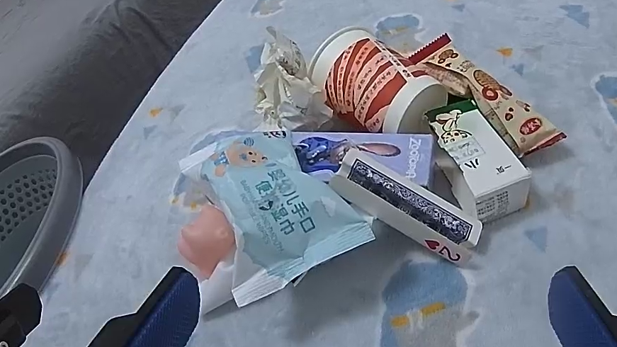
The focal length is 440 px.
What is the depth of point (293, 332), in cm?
22.1
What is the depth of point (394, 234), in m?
0.26
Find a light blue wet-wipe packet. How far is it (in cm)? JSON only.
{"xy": [280, 217], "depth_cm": 20.8}
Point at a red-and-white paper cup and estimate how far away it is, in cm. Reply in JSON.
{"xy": [372, 90], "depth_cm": 28.0}
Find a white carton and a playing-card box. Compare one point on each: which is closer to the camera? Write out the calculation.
White carton: at (481, 154), depth ~ 25.6 cm
Playing-card box: at (414, 207), depth ~ 23.1 cm
Comparison: 23.1 < 25.6
Closer: playing-card box
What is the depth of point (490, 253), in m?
0.24
